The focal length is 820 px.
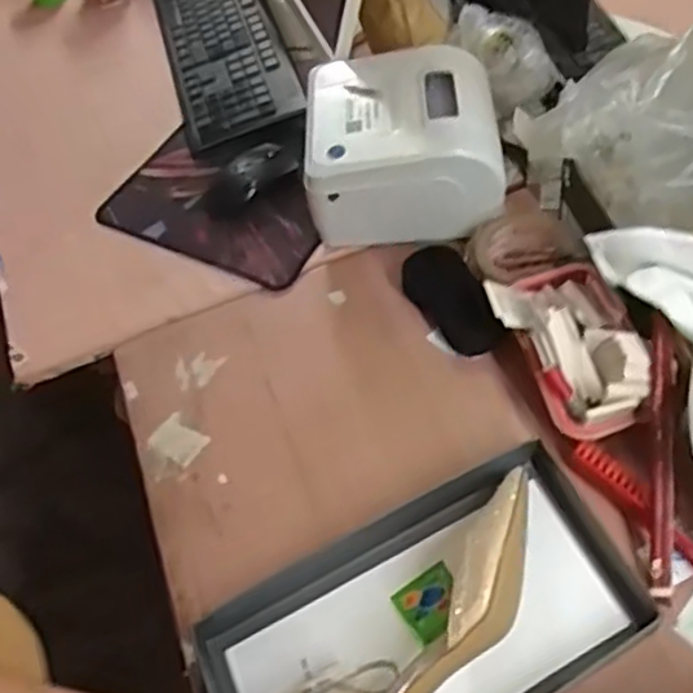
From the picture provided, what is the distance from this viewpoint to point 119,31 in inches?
44.19

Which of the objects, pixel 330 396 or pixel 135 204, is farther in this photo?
pixel 135 204

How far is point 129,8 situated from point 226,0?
0.152 metres

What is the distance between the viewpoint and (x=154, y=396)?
0.799 m

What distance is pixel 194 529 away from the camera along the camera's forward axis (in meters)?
0.718

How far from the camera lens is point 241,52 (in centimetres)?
100.7

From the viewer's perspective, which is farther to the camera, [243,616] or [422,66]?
[422,66]

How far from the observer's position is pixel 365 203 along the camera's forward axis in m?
0.791

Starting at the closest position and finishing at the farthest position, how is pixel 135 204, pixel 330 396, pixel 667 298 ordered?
1. pixel 667 298
2. pixel 330 396
3. pixel 135 204

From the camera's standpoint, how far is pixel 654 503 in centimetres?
62.8

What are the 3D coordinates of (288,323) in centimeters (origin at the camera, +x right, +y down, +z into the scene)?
(-5.6, -2.5, 82.9)

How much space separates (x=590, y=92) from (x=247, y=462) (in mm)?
479

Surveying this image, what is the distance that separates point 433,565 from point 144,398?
0.312 m

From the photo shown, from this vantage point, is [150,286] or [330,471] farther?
[150,286]

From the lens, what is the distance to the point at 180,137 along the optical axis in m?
0.964

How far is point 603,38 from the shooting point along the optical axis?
0.997 m

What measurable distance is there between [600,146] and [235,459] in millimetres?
442

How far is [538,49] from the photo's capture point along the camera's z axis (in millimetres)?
886

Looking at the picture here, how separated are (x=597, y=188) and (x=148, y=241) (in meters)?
0.478

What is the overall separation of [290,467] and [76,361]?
0.811ft

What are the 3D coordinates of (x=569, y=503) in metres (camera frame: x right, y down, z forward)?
(0.183, 0.126, 0.675)

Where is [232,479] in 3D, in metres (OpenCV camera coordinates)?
(-0.095, 0.110, 0.739)

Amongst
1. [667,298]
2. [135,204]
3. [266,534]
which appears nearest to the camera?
[667,298]
